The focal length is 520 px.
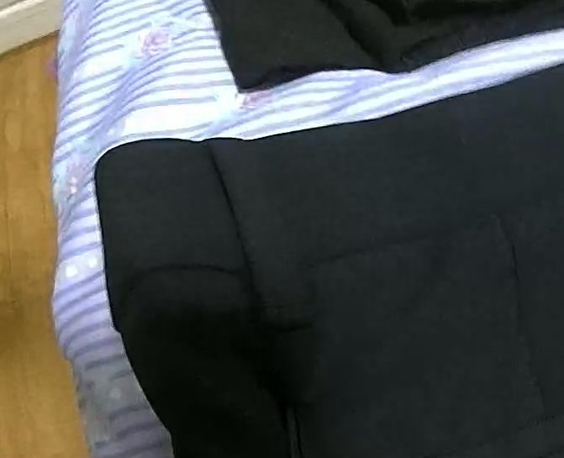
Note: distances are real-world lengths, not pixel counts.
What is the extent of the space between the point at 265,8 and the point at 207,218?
110 mm

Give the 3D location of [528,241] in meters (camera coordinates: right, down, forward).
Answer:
(0.080, 0.003, 0.153)

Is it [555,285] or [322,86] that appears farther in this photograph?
[322,86]

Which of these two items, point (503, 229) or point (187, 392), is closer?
point (187, 392)

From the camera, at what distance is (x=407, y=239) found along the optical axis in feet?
0.501

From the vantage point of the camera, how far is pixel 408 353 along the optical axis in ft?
0.463

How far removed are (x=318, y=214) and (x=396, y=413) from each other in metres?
0.063

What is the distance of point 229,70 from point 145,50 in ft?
0.130

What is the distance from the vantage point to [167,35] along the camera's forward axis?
209 millimetres

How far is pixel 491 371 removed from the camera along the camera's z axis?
0.139m

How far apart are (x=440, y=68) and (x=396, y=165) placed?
0.060m

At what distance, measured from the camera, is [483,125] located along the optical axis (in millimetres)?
174

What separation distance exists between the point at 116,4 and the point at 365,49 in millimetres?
115

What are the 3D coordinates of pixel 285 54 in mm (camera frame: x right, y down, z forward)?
(2, -70, 199)

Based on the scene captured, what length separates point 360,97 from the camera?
0.623ft

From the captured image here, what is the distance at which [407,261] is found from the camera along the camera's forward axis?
0.491ft

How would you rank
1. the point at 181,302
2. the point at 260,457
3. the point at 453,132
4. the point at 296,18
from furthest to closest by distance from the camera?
the point at 296,18
the point at 453,132
the point at 181,302
the point at 260,457

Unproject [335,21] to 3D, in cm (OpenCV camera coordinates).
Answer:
(2.3, -8.9, 20.7)

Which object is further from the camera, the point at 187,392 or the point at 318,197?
the point at 318,197

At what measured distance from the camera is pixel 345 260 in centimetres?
14.9

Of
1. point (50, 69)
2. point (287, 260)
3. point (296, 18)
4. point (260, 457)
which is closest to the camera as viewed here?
point (260, 457)

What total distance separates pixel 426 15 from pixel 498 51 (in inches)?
1.34

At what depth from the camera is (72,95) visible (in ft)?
0.702
